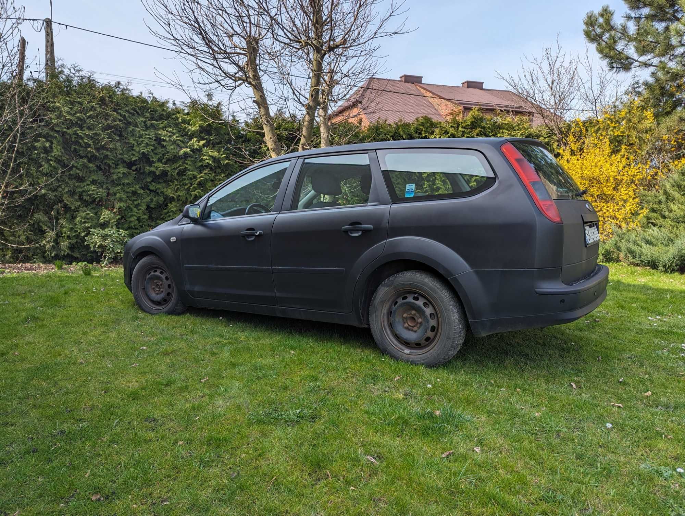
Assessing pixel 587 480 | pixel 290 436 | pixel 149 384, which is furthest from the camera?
pixel 149 384

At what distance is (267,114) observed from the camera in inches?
317

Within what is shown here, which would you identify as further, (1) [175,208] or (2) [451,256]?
(1) [175,208]

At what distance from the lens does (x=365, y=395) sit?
117 inches

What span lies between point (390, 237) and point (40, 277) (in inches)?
240

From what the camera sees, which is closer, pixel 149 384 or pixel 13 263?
pixel 149 384

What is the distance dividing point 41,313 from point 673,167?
1160 centimetres

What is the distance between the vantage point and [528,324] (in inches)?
121

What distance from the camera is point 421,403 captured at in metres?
2.83

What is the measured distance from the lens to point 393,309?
138 inches

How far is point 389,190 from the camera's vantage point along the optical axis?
3551 mm

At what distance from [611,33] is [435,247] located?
38.0 feet

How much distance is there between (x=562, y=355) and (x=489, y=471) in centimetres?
194

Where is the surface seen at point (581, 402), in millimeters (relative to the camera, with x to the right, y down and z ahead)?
(1505, 912, 2834)

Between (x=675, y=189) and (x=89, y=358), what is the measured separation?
1049 centimetres

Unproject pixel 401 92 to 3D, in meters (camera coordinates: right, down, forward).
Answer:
(3.56, -9.89, 26.92)

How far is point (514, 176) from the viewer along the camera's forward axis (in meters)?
3.06

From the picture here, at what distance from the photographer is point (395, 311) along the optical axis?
3.50 m

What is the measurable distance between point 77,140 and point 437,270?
8232 mm

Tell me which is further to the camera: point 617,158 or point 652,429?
point 617,158

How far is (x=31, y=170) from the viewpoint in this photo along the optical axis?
27.1ft

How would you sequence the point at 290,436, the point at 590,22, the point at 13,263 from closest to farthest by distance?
the point at 290,436 < the point at 13,263 < the point at 590,22

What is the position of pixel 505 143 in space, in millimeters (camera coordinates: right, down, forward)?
(1174, -822, 3236)
